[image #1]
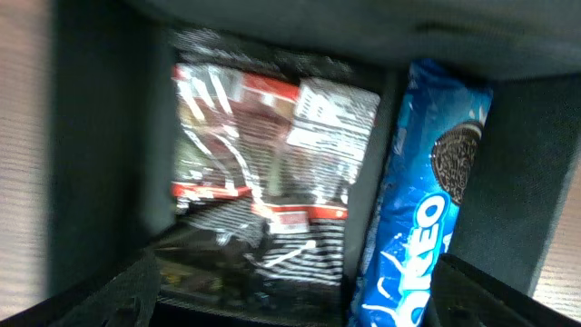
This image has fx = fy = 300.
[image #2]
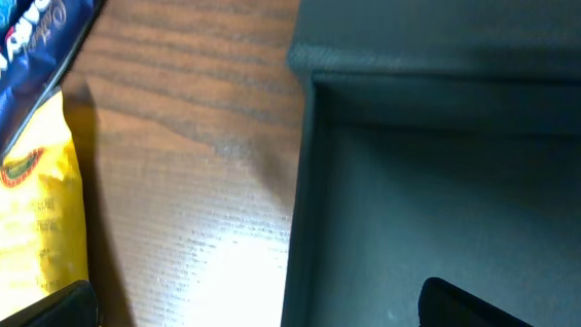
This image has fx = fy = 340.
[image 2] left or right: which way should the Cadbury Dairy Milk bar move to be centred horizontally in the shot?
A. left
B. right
B
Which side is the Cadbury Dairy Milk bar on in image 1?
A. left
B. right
B
